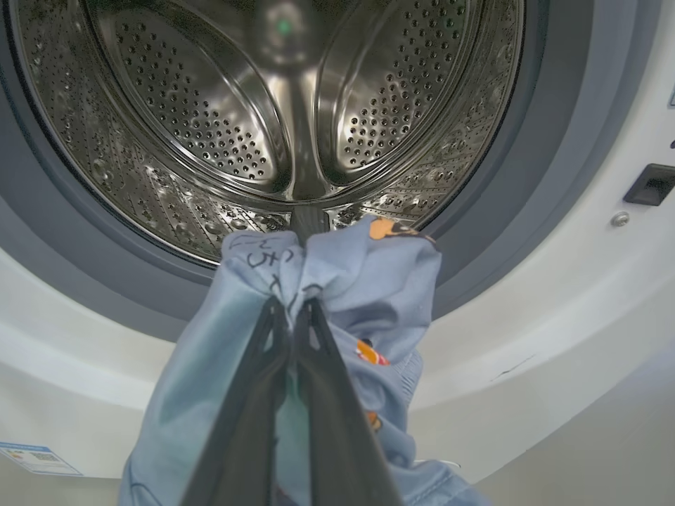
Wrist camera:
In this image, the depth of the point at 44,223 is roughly 0.176m.
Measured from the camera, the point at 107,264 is 0.212m away.
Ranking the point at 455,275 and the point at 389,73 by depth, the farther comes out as the point at 389,73.
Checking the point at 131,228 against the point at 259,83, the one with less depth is the point at 131,228.
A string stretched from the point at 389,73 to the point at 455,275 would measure 0.341m.
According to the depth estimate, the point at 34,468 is 0.373m from the camera.
